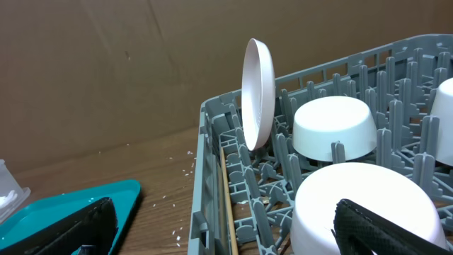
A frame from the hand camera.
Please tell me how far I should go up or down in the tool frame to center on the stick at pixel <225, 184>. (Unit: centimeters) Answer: Down 16.0 centimeters
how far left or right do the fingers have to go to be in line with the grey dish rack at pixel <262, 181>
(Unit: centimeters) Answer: Right 5.7 centimeters
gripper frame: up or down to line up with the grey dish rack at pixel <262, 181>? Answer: Down
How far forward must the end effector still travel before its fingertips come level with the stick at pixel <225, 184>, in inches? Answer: 8.5 inches
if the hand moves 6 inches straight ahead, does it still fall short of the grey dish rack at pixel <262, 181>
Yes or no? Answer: Yes
